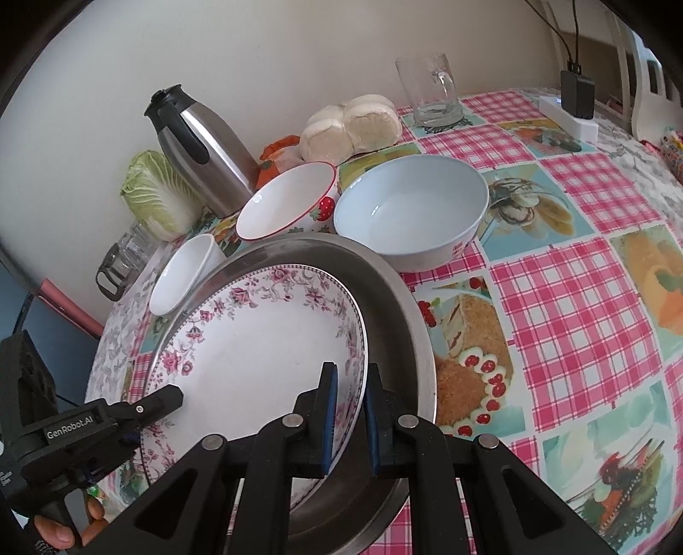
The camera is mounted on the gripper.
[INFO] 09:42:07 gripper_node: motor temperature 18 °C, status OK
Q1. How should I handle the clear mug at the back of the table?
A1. Gently, by its handle.

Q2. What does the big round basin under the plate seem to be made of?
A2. It seems to be made of stainless steel.

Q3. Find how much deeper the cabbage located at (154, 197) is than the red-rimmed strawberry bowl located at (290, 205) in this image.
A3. approximately 11.2 cm

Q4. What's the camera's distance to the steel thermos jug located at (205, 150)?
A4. approximately 29.4 cm

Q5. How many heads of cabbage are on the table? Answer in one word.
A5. One

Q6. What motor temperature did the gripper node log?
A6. 18 °C

